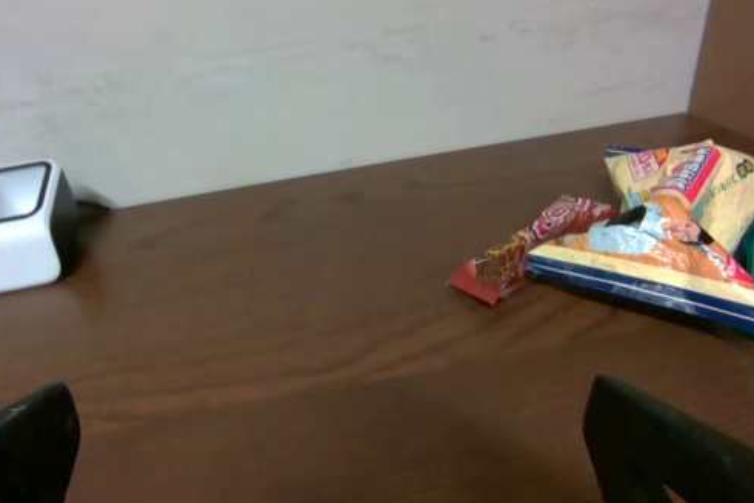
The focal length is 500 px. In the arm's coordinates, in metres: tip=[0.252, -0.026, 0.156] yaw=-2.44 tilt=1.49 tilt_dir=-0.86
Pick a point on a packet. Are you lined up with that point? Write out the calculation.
Packet: pixel (490, 276)
Going straight down, the gripper lands: below the picture
Gap right in the picture ≈ 0.102 m
Gap up in the picture ≈ 0.244 m
Picture right, in the arm's axes = (cos(yaw), sin(yaw)) = (cos(-2.44), sin(-2.44)) = (-0.764, -0.645)
Picture up, in the arm's axes = (-sin(yaw), cos(yaw)) = (0.645, -0.764)
Move = gap right * picture right + gap up * picture up = 0.102 * (-0.764, -0.645) + 0.244 * (0.645, -0.764) = (0.079, -0.252) m
New position = tip + move = (0.252, -0.026) + (0.079, -0.252) = (0.331, -0.278) m
Distance to move = sqrt(0.079^2 + (-0.252)^2) = 0.264 m
Lined up (within 0.02 m)? 0.264 >= 0.02, so no
